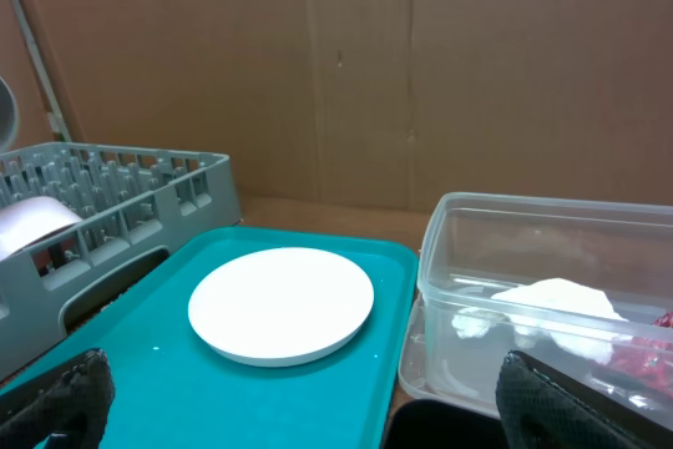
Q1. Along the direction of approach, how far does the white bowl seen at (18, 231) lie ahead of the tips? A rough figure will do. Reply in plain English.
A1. 278 millimetres forward.

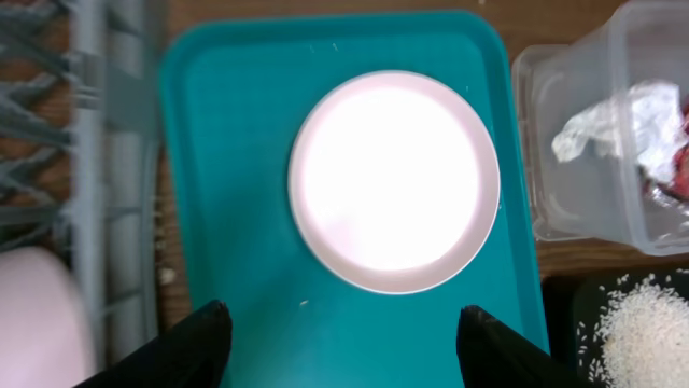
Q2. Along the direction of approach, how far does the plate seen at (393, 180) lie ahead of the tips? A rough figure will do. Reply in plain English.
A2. 210 millimetres forward.

